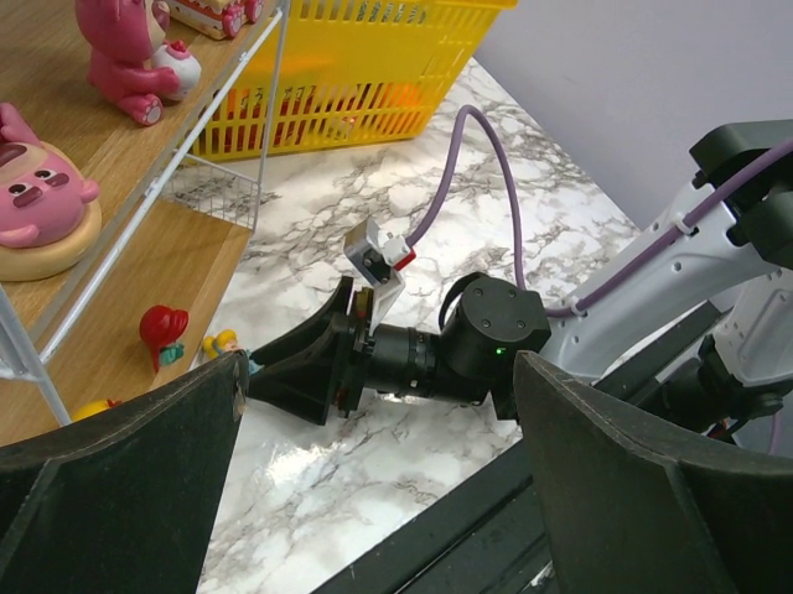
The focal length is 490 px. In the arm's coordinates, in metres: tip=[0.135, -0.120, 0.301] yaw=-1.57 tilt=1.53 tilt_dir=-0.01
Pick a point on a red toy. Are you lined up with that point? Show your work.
Red toy: at (125, 30)
Going straight down, the gripper lands at: (267, 544)
Gap right in the picture ≈ -0.112 m
Gap up in the picture ≈ 0.129 m
Picture right, in the arm's axes = (cos(yaw), sin(yaw)) = (cos(-1.57), sin(-1.57)) = (0.001, -1.000)
Picture up, in the arm's axes = (-sin(yaw), cos(yaw)) = (1.000, 0.001)
Move = gap right * picture right + gap up * picture up = -0.112 * (0.001, -1.000) + 0.129 * (1.000, 0.001) = (0.129, 0.112) m
New position = tip + move = (0.135, -0.120) + (0.129, 0.112) = (0.264, -0.008) m
Length of the move = sqrt(0.129^2 + 0.112^2) = 0.171 m
Lined up (within 0.02 m)? 0.171 >= 0.02, so no
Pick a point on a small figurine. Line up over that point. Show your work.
Small figurine: at (164, 324)
Going straight down, the gripper lands at: (267, 544)
Gap right in the picture ≈ -0.108 m
Gap up in the picture ≈ 0.136 m
Picture right, in the arm's axes = (cos(yaw), sin(yaw)) = (cos(-1.57), sin(-1.57)) = (0.001, -1.000)
Picture up, in the arm's axes = (-sin(yaw), cos(yaw)) = (1.000, 0.001)
Move = gap right * picture right + gap up * picture up = -0.108 * (0.001, -1.000) + 0.136 * (1.000, 0.001) = (0.136, 0.108) m
New position = tip + move = (0.135, -0.120) + (0.136, 0.108) = (0.271, -0.012) m
Length of the move = sqrt(0.136^2 + 0.108^2) = 0.174 m
Lined up already (within 0.02 m)? 0.174 >= 0.02, so no
